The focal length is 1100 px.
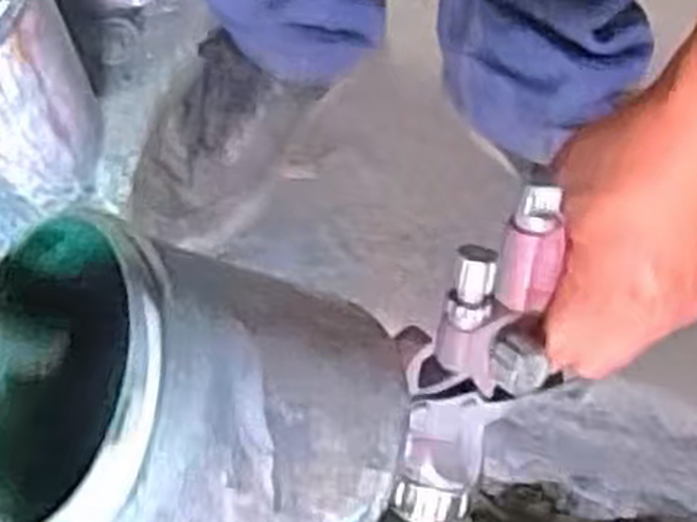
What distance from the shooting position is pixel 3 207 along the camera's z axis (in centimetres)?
77.1

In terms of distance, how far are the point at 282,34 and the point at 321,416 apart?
0.476 metres

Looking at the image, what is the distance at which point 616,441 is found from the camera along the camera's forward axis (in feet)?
2.634

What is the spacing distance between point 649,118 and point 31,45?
438 millimetres

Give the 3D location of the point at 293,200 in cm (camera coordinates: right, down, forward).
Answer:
(-4.1, -4.6, 81.4)

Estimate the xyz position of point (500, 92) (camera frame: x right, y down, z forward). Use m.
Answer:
(0.102, -0.113, 0.729)

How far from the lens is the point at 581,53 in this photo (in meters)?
0.698

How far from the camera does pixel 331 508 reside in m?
0.338

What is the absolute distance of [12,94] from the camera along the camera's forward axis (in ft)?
2.265

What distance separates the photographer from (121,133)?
853mm

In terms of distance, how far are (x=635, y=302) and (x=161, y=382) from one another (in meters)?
0.195

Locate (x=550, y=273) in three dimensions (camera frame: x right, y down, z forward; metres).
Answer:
(0.074, 0.004, 0.411)

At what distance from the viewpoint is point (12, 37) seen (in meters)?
0.660

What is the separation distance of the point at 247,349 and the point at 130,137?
0.581 metres

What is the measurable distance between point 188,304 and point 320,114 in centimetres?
55.6

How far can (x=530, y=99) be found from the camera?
0.705 metres

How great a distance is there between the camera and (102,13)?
0.872 meters
